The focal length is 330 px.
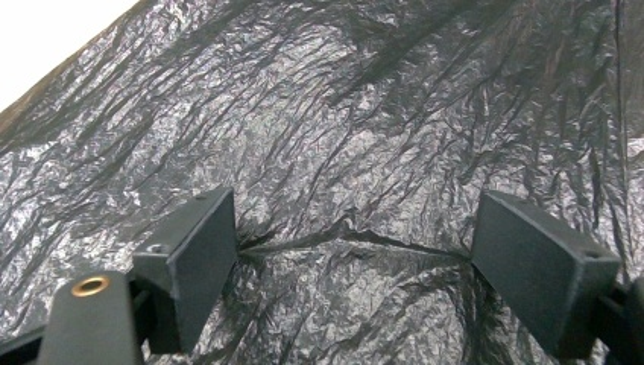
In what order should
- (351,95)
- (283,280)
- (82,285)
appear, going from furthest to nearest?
(351,95) > (283,280) > (82,285)

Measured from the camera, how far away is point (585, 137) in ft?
0.461

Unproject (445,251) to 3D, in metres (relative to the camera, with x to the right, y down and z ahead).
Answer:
(0.040, 0.022, 0.106)

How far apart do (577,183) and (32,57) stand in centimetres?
25.1

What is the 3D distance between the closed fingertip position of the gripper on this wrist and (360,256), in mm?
28

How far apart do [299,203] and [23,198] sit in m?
0.114

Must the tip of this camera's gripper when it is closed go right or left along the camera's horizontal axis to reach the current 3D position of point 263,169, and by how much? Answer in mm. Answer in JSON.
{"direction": "left", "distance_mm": 34}

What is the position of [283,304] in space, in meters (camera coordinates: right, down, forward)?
(-0.014, 0.045, 0.120)

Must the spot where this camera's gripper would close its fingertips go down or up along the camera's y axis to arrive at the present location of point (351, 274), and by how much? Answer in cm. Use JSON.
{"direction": "down", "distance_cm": 2.8}

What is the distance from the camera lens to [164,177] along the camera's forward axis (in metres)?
0.142

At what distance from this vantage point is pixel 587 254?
0.063 meters

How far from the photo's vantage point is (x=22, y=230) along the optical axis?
13.0 centimetres

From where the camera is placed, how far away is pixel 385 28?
176 mm

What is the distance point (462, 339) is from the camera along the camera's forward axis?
0.107m

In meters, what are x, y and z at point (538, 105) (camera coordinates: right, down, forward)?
(0.101, -0.036, 0.153)

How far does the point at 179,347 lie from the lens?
0.227 ft

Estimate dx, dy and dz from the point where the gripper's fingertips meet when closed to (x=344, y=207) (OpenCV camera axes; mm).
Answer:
(0, 4, 21)

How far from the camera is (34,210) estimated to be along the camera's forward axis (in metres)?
0.133

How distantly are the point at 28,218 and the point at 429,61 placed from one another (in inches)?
7.55

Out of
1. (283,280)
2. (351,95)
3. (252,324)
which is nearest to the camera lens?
(252,324)

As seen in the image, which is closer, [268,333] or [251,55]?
[268,333]

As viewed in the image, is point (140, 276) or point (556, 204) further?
point (556, 204)

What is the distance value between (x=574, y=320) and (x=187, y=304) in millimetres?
80

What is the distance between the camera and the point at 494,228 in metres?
0.086

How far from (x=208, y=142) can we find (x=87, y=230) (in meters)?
0.059

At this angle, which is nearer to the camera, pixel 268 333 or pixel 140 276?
pixel 140 276
